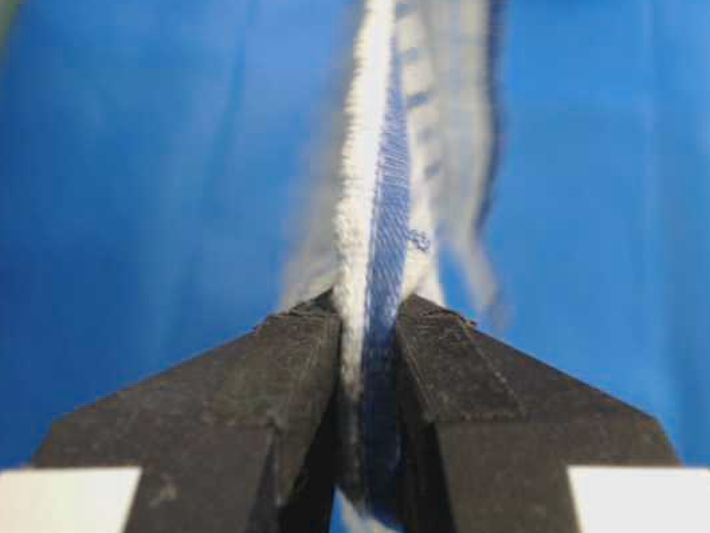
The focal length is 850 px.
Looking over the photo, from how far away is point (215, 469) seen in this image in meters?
0.083

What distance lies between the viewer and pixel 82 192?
0.337 meters

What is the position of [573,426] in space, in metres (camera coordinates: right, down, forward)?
(0.023, 0.017, 0.091)

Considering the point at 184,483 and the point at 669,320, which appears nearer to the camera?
the point at 184,483

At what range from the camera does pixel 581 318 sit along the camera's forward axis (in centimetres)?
31.8

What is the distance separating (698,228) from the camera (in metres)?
0.332

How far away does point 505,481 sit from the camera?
0.272 ft

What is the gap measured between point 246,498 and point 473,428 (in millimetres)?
27

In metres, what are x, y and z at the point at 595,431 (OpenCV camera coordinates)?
(0.025, 0.017, 0.089)

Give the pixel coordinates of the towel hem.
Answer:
(375,230)

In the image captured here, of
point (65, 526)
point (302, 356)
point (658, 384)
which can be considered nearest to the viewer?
point (65, 526)

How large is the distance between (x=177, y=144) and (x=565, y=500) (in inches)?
11.48

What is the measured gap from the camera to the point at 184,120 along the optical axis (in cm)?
34.9

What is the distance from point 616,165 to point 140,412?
0.933 ft

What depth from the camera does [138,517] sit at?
74mm

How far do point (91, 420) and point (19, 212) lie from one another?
264mm

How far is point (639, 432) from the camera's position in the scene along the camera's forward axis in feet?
0.295

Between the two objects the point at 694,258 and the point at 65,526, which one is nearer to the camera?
the point at 65,526
